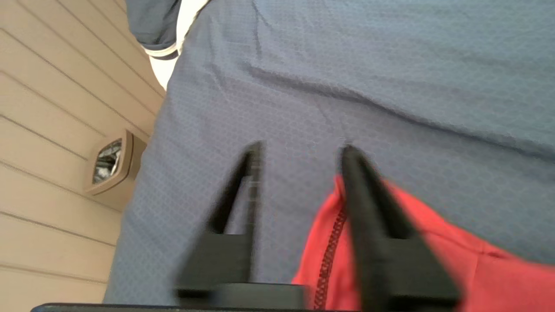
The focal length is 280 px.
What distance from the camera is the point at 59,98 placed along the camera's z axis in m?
0.91

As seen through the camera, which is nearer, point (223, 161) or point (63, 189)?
point (223, 161)

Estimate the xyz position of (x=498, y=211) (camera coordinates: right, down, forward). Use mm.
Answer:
(131, 31, 165)

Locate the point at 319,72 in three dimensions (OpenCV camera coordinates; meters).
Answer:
(0.042, -0.088, 0.285)

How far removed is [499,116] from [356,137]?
0.10 meters

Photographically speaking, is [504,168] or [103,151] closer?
[504,168]

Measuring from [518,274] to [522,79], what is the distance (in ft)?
0.45

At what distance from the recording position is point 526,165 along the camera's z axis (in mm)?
171

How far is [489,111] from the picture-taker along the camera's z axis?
7.74 inches

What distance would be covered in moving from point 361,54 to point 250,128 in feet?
0.43

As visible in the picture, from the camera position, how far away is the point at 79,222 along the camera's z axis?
3.079ft

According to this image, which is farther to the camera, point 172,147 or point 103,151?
point 103,151

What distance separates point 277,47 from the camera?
12.95 inches

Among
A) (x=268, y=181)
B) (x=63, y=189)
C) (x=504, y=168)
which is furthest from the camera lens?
(x=63, y=189)

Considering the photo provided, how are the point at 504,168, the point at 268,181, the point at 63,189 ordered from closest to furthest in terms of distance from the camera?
1. the point at 504,168
2. the point at 268,181
3. the point at 63,189

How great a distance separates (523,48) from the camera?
0.687 feet

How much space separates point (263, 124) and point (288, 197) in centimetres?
8.8

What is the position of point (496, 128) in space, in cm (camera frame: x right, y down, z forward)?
(14.8, -2.1, 18.9)

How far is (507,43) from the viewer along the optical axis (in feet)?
0.71

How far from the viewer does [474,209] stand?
171 mm

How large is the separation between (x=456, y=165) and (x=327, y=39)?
188mm

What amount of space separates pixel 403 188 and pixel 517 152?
7.2 cm

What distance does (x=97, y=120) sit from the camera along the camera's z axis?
101.1 cm
